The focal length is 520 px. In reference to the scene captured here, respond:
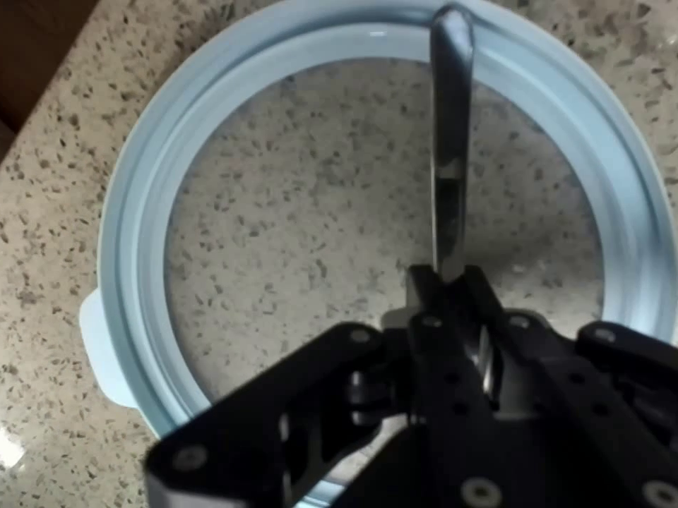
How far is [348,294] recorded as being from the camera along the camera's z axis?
0.606 feet

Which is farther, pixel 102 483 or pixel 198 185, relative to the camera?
pixel 102 483

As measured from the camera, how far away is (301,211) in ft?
0.604

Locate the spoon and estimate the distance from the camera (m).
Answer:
[451, 106], 0.139 m

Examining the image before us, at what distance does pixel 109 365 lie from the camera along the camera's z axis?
0.210 m

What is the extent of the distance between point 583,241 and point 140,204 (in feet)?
0.507

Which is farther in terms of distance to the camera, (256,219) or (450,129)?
(256,219)

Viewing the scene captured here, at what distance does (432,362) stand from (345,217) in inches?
3.36

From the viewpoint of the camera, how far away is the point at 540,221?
6.52 inches

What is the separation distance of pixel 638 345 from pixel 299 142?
121mm

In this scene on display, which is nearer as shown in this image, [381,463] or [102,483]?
[381,463]

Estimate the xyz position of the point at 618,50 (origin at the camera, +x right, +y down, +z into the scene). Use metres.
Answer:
(0.084, -0.062, 0.154)

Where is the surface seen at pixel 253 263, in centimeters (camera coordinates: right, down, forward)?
(-3.1, 0.3, 19.1)

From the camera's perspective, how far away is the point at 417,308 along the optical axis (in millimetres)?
144

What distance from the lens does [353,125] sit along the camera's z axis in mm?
176

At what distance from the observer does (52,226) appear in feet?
0.690

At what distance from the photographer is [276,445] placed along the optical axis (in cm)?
9.0

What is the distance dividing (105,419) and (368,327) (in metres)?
0.147
